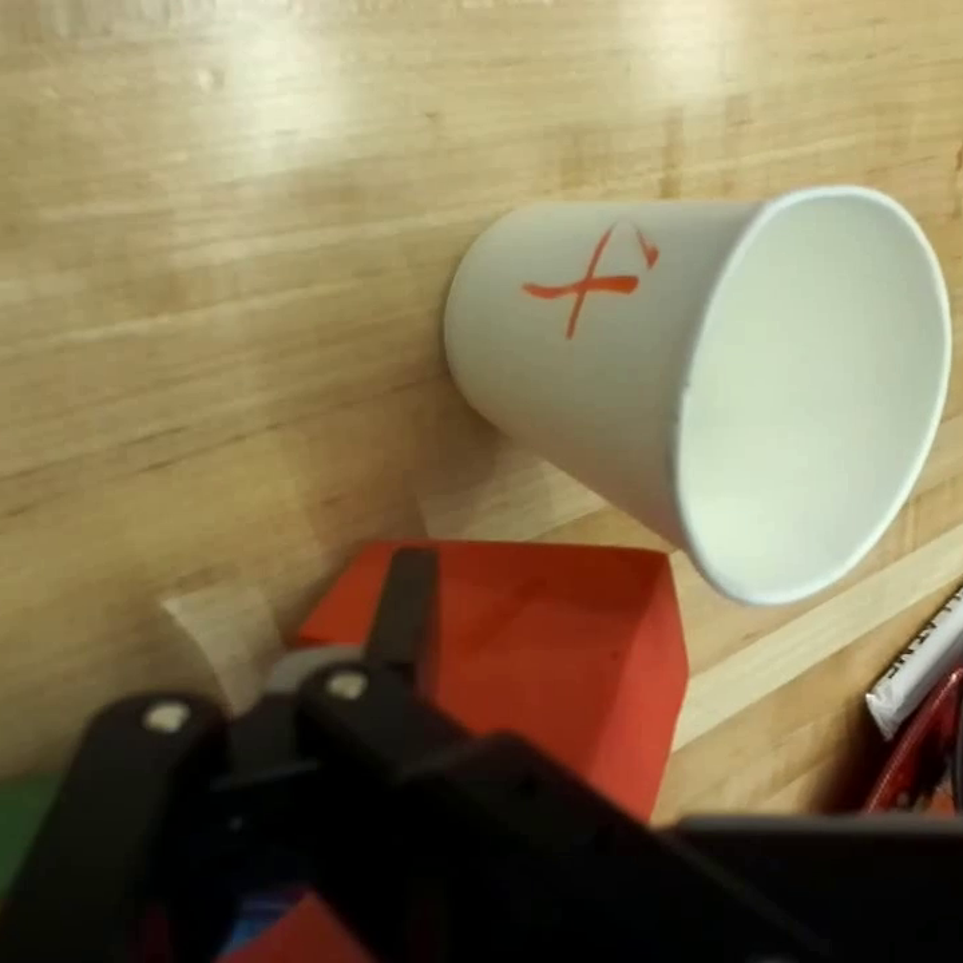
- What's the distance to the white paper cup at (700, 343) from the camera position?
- That's 0.155 m.
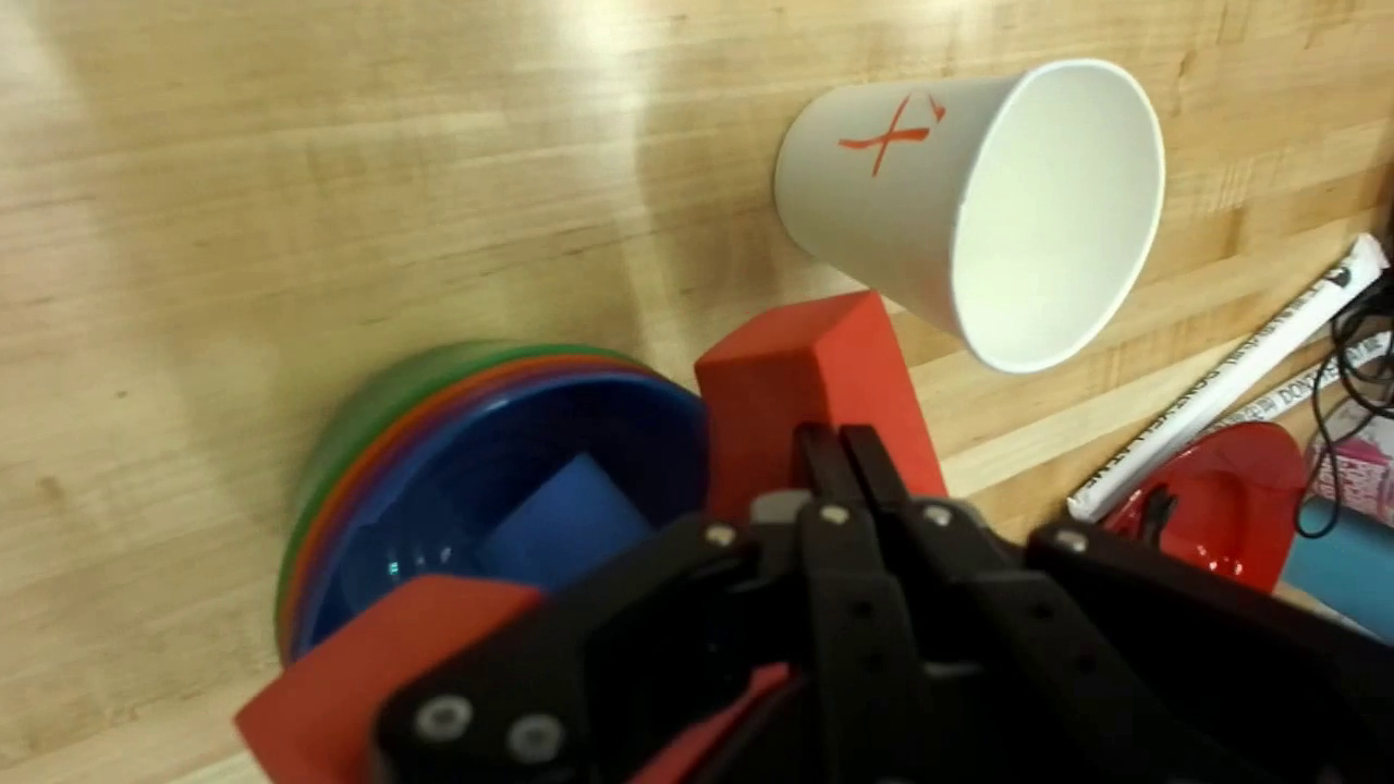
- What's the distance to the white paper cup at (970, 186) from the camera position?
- That's 0.179 m.
